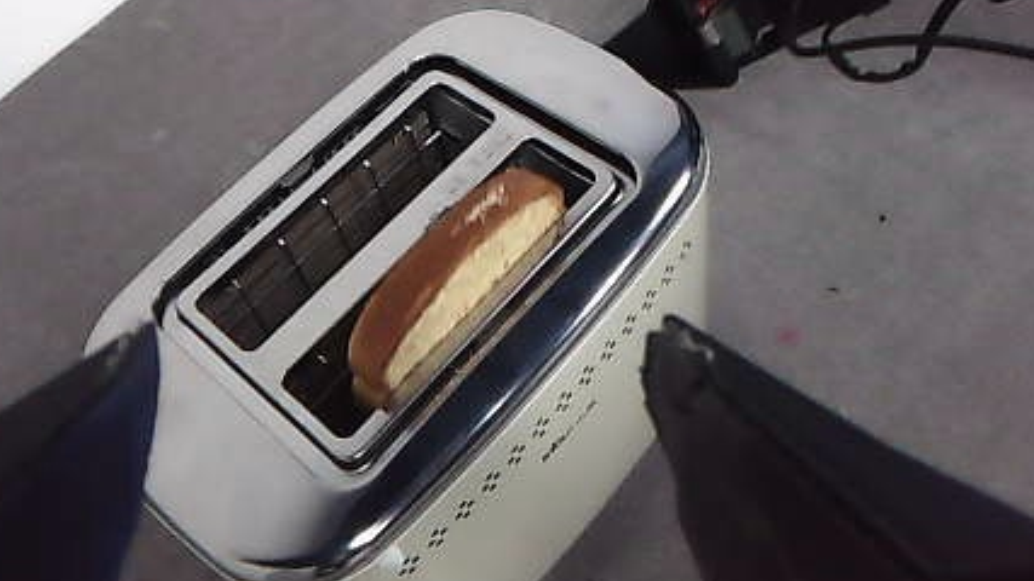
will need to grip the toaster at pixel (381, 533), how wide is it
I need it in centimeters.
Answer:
24.3 centimeters.
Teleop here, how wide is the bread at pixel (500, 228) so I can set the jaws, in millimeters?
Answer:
34 millimeters.
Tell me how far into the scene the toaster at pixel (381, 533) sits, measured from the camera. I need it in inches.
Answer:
14.1 inches.
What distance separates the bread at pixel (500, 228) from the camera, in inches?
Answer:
15.6 inches.
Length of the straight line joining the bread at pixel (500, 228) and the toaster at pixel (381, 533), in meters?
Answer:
0.111 meters.
